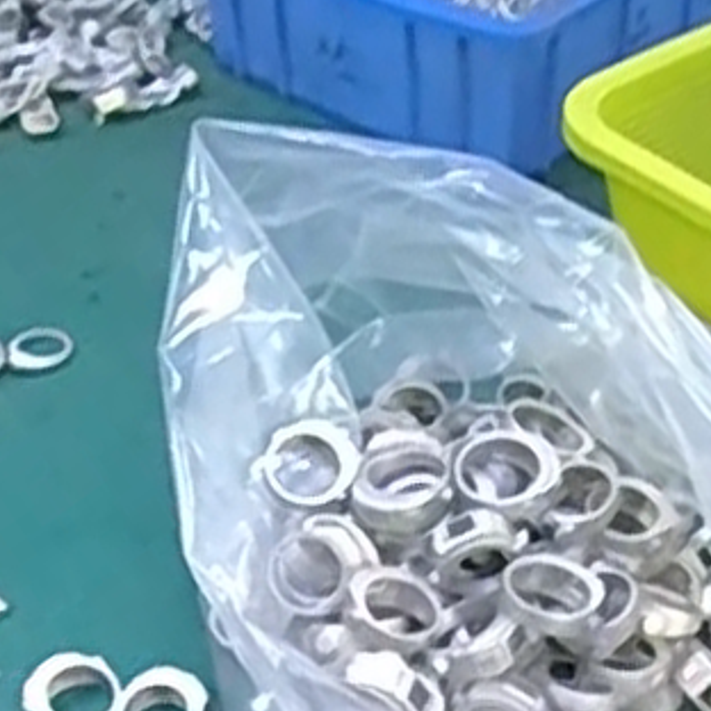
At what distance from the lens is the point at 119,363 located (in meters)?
0.545

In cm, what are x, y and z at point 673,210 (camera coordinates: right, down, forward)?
(11.9, -5.4, 53.7)

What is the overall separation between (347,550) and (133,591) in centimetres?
8.3

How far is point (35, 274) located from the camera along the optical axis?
580mm

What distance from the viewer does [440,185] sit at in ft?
1.256

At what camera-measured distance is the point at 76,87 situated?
69.6cm

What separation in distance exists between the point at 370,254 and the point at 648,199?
0.147 metres

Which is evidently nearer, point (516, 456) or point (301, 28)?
point (516, 456)

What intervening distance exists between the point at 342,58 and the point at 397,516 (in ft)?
1.066

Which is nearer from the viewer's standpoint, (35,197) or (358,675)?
(358,675)

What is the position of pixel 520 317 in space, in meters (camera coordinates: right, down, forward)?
(0.049, -0.011, 0.431)

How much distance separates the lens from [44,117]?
681mm

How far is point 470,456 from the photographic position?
40.4cm

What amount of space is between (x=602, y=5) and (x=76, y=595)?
33.1 cm

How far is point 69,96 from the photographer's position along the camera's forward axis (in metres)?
0.691

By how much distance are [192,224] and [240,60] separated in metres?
0.323

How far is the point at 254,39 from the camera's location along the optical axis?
0.696 m

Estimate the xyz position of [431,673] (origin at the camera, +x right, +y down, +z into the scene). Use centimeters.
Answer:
(2.0, 8.2, 37.2)

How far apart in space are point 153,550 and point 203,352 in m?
0.078

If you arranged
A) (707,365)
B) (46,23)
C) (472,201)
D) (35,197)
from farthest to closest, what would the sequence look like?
(46,23) → (35,197) → (472,201) → (707,365)

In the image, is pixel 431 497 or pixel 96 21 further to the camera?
pixel 96 21

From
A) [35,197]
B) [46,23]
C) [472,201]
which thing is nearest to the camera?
[472,201]

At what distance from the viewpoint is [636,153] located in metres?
0.525
